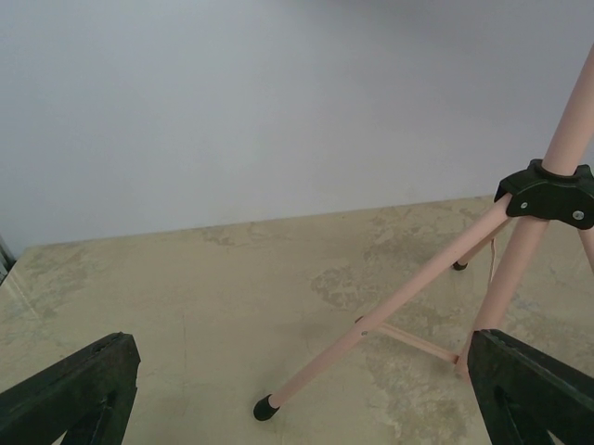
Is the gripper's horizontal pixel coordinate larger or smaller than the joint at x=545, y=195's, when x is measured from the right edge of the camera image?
Larger
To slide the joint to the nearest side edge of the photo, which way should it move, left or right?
Right
